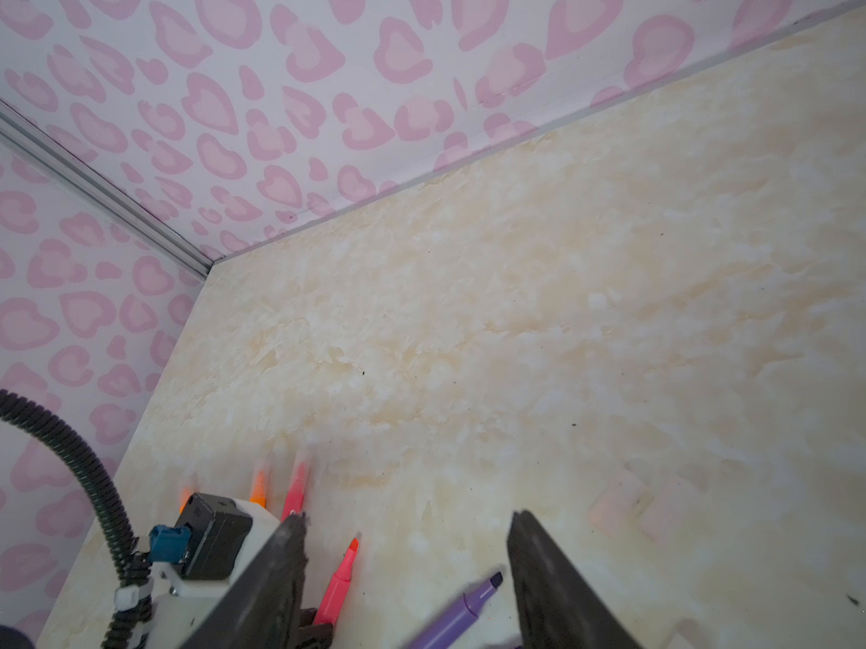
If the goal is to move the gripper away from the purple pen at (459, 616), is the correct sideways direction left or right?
left
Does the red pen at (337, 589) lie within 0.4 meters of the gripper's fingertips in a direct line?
yep
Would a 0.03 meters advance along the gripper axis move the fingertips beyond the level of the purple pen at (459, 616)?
nope
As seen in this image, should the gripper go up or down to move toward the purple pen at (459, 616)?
down
